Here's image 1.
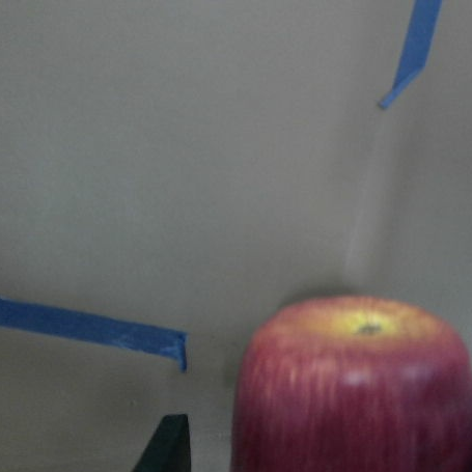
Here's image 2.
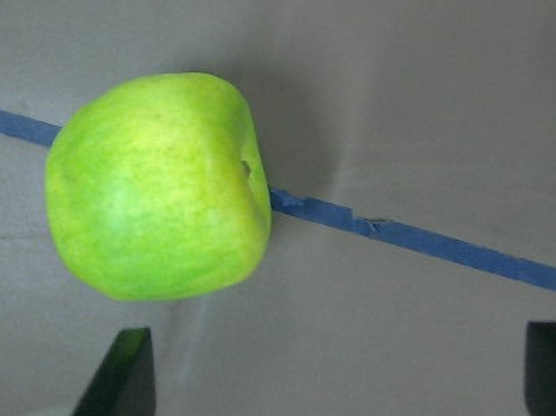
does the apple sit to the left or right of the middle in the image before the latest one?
right
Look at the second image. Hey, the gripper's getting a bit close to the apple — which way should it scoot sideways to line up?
left
